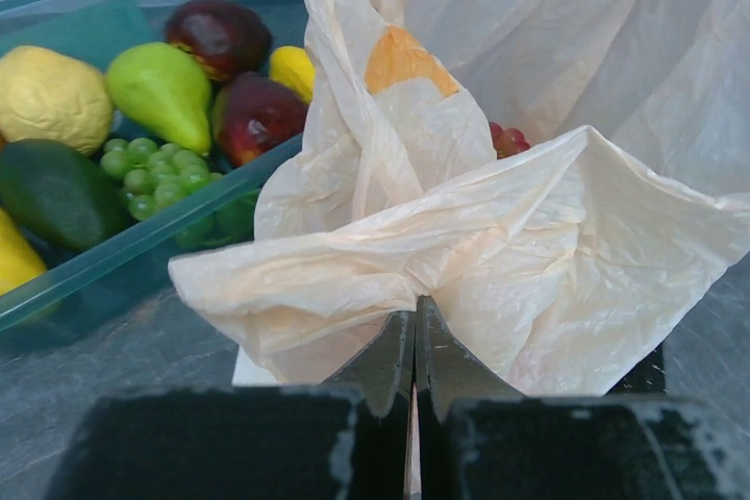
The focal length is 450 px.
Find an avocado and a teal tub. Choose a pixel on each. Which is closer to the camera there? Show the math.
Avocado: pixel (52, 193), depth ≈ 27.5 cm
Teal tub: pixel (130, 248), depth ≈ 22.5 cm
Depths: 22.5 < 27.5
Closer to the camera: teal tub
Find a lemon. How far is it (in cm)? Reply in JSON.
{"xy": [48, 96], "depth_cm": 30.4}
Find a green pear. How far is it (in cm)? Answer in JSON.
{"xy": [161, 92], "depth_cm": 31.8}
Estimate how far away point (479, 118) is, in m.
0.172
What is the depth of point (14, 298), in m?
0.205
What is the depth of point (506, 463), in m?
0.030
